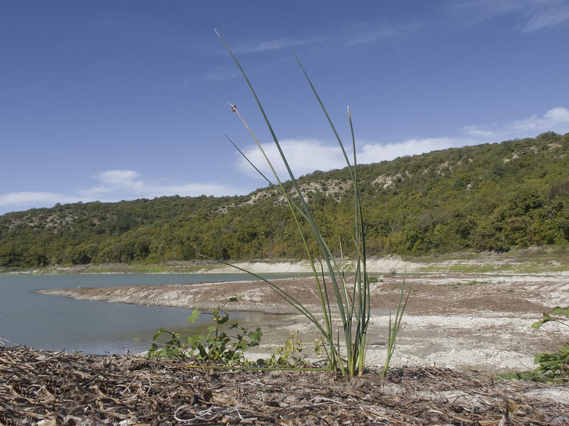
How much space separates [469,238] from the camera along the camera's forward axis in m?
42.5

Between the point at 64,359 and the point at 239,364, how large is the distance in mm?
1202

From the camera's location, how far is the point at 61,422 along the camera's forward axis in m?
1.40

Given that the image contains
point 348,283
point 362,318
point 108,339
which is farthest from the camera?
point 348,283

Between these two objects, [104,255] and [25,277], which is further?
[104,255]

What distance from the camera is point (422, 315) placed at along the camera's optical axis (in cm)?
1112

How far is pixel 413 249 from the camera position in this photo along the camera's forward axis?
47164 millimetres

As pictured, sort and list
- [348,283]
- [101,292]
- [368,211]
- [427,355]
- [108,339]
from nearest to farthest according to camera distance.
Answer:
[427,355]
[108,339]
[348,283]
[101,292]
[368,211]

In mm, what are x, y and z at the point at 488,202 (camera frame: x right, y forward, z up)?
(24876, 43623, 1226)

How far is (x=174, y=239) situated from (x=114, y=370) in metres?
75.7

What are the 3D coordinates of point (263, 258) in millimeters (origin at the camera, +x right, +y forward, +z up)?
(-3700, 61000, -7970)

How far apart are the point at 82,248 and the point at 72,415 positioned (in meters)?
87.0

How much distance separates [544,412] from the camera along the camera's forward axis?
1.60 meters

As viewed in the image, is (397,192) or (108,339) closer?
(108,339)

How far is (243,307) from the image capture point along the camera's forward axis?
1636 cm

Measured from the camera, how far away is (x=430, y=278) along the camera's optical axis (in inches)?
881

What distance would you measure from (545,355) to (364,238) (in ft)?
6.45

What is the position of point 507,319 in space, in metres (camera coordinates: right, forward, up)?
(5.81, 9.32, -2.78)

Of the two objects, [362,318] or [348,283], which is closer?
[362,318]

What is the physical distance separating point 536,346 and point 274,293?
12.8 meters

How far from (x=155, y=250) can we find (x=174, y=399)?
78027mm

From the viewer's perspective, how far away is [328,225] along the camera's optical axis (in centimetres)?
4238

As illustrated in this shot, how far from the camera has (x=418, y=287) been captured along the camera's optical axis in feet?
56.0
